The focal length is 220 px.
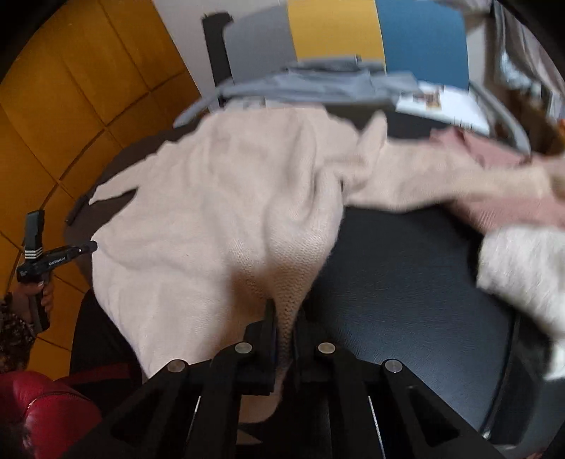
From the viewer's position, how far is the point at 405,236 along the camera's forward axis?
0.605ft

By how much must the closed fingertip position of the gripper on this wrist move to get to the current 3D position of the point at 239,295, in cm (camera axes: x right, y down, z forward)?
(-3.7, 0.4, 5.2)

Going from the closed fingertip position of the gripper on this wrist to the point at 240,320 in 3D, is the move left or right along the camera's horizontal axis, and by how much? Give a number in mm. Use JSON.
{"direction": "left", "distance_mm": 35}

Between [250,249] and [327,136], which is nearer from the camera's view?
[250,249]

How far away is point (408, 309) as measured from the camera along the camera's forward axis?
0.490 ft

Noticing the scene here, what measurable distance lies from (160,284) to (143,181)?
1.051 ft

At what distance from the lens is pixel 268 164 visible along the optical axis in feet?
0.909

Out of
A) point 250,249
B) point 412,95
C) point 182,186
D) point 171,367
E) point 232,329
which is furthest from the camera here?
point 412,95

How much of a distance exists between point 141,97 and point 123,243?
121.4 cm

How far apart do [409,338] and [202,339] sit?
168mm

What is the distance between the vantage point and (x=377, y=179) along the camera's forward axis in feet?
0.720

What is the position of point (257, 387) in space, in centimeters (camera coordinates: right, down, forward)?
(-0.9, 5.1, 6.8)

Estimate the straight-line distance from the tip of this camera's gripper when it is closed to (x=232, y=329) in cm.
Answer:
6.2

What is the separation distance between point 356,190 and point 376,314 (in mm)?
129

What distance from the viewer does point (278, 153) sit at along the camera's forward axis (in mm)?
284

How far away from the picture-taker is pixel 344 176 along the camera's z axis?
8.50 inches

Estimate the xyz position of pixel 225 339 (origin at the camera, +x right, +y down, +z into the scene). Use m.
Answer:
(-0.046, 0.074, 0.162)

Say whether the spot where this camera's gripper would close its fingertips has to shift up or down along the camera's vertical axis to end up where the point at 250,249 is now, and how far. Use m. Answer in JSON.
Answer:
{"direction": "up", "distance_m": 0.035}

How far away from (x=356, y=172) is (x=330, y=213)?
0.076 meters

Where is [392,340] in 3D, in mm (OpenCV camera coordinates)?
(84, 71, 141)

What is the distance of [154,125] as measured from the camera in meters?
1.026

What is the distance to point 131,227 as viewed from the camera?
0.292 m

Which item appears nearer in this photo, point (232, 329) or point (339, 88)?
point (232, 329)

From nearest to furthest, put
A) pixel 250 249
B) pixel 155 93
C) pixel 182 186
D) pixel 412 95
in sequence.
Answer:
pixel 250 249 → pixel 182 186 → pixel 412 95 → pixel 155 93

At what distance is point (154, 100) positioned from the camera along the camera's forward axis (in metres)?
0.953

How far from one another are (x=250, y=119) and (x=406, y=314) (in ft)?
1.302

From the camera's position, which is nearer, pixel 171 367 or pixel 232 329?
pixel 171 367
